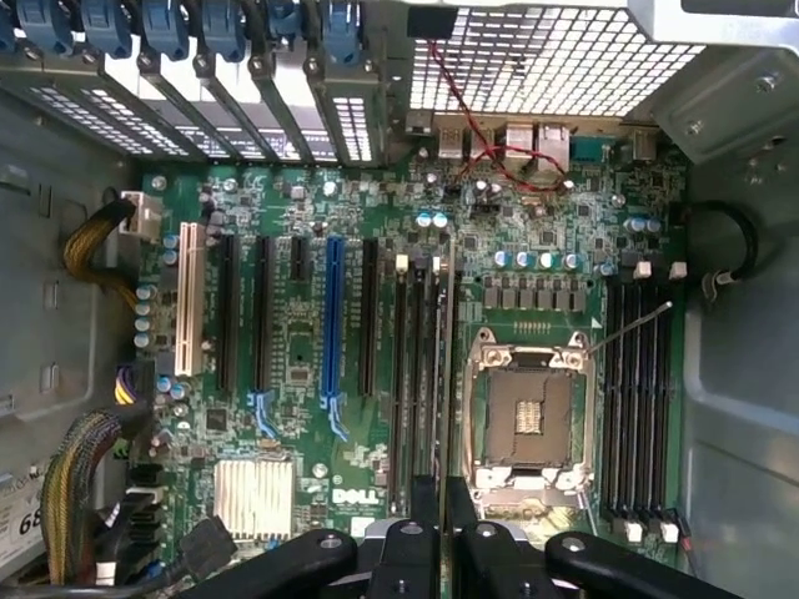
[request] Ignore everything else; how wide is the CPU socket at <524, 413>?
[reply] The true width of the CPU socket at <524, 413> is 3.0 inches.
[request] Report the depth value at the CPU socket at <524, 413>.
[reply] The range from the camera to the CPU socket at <524, 413> is 11.4 inches.
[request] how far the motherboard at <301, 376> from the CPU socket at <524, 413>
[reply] The Euclidean distance from the motherboard at <301, 376> to the CPU socket at <524, 413> measures 5.2 inches.
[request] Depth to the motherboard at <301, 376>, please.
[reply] The depth of the motherboard at <301, 376> is 11.3 inches.
